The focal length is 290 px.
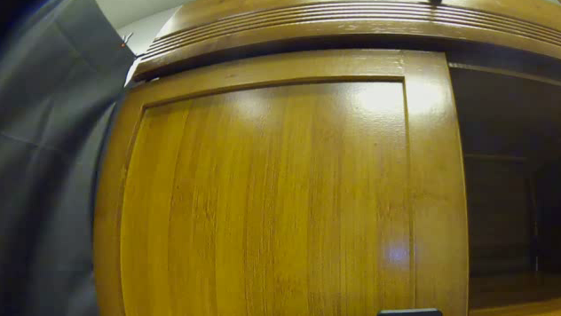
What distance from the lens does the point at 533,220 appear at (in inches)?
14.80

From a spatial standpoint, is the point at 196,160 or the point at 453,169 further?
the point at 196,160

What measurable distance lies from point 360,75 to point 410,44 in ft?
0.17

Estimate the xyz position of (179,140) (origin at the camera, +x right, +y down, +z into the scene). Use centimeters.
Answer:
(-7.7, -1.8, 20.7)

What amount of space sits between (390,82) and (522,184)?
46.4cm

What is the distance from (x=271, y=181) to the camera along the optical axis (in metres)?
0.17

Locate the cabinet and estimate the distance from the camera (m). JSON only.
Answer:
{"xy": [384, 19], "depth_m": 0.195}

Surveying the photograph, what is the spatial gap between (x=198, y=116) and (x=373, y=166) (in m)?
0.13

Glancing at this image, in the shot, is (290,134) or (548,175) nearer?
(290,134)

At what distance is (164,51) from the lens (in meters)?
0.25

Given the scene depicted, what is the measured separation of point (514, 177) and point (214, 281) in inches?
21.89

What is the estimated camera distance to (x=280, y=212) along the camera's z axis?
0.544 ft

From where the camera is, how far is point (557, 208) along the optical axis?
0.31m

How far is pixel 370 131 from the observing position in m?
0.17

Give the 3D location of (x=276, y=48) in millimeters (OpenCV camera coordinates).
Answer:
(-9, -99, 214)

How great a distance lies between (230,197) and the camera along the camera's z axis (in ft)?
0.59

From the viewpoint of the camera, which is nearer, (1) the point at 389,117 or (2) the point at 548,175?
(1) the point at 389,117

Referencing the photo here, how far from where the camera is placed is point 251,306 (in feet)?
0.49
